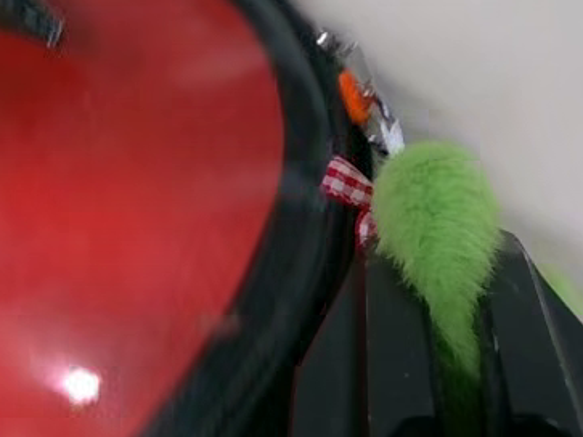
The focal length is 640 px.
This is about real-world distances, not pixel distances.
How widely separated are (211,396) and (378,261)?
0.037m

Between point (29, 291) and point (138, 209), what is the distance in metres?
0.022

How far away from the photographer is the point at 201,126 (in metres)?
0.126

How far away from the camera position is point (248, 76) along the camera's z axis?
131mm

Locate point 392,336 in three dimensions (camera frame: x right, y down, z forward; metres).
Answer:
(0.011, 0.012, 0.067)

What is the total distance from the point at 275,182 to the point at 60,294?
0.041m

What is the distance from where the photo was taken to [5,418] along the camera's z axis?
0.102 metres

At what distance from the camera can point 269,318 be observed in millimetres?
103

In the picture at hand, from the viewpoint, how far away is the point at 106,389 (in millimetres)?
102

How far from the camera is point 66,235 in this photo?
0.386ft

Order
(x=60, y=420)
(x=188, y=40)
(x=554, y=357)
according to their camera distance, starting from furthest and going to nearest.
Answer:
(x=188, y=40) → (x=60, y=420) → (x=554, y=357)

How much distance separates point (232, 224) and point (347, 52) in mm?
50

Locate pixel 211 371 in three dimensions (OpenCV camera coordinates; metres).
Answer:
(-0.012, 0.024, 0.101)

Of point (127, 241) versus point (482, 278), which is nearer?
point (482, 278)

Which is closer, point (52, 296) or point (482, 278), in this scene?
point (482, 278)

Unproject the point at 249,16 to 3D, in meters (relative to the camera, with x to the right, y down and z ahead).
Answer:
(-0.009, -0.046, 0.145)

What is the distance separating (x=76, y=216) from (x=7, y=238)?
0.013 meters

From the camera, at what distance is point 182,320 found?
10.5 cm

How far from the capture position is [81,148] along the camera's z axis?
0.418ft

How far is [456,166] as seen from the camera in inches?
3.36

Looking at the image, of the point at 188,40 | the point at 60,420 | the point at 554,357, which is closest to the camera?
the point at 554,357

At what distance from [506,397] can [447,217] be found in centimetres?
2.5
